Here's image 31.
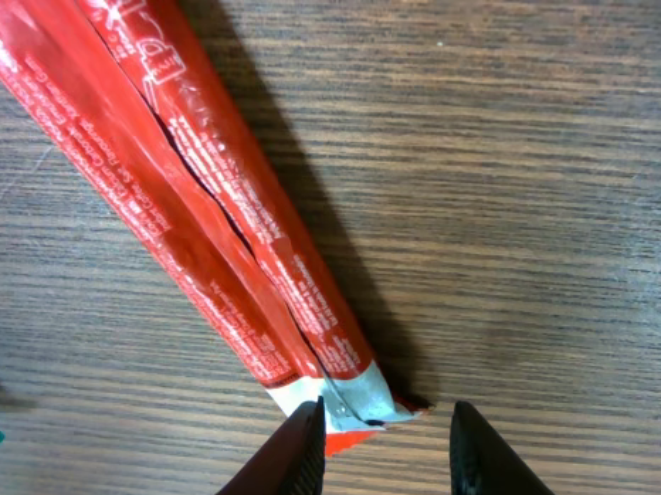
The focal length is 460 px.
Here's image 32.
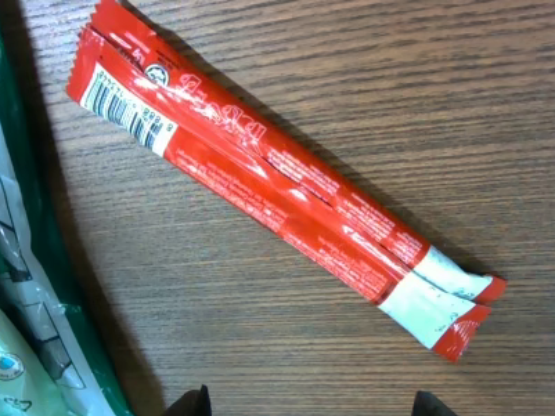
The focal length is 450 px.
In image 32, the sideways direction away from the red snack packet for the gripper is right.
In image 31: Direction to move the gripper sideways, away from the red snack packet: right.
